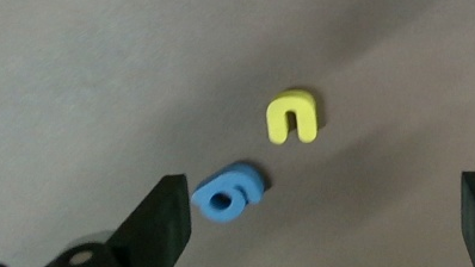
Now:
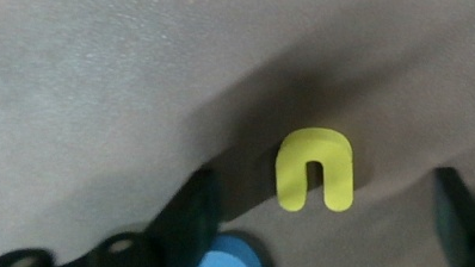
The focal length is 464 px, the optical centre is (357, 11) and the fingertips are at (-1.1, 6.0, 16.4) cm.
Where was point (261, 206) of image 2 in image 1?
[259, 142]
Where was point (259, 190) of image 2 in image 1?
[257, 131]
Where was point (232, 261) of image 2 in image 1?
[243, 178]
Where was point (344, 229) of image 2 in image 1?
[314, 155]
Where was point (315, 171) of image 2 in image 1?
[292, 118]
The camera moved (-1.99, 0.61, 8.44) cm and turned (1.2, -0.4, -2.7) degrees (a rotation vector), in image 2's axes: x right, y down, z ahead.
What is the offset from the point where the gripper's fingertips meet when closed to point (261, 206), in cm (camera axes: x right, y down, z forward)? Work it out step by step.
Same point in image 1: (259, 142)
Lens distortion: small
Corrected for the turn = (259, 142) rotated by (-1.2, 0.4, 2.7) degrees = (255, 148)
Shift in y = 148 - 206 = -58 px
Pixels from centre = 148 - 11 = 137 px
Depth = (focal length * move down - pixels from centre * move ahead) / shift = (464 * 0.61 - 137 * 8.44) / (-58) = (283.04 - 1156.28) / (-58) = -873.24 / (-58) = 15.1 cm
Right of the camera = (x - centre x) * depth / focal length = (261 - 357) * 15.1 / 464 = -3.1 cm
Down from the camera = (y - centre y) * depth / focal length = (206 - 11) * 15.1 / 464 = 6.3 cm
From the fingertips = (right, down, depth) - fingertips = (-3.1, 6.3, 15.1) - (-1.1, 6.0, 16.4) = (-2.0, 0.3, -1.3) cm
Between the fingers? maybe
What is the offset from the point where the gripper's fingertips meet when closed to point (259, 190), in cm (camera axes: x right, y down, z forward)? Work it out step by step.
Same point in image 1: (257, 131)
Lens distortion: small
Corrected for the turn = (257, 131) rotated by (-1.2, 0.4, 2.7) degrees = (254, 136)
Shift in y = 136 - 190 = -54 px
Pixels from centre = 136 - 11 = 125 px
Depth = (focal length * move down - pixels from centre * move ahead) / shift = (464 * 0.61 - 125 * 8.44) / (-54) = (283.04 - 1055) / (-54) = -771.96 / (-54) = 14.3 cm
Right of the camera = (x - centre x) * depth / focal length = (259 - 357) * 14.3 / 464 = -3.0 cm
Down from the camera = (y - centre y) * depth / focal length = (190 - 11) * 14.3 / 464 = 5.5 cm
From the fingertips = (right, down, depth) - fingertips = (-3.0, 5.5, 14.3) - (-1.1, 6.0, 16.4) = (-1.9, -0.5, -2.1) cm
Between the fingers? yes
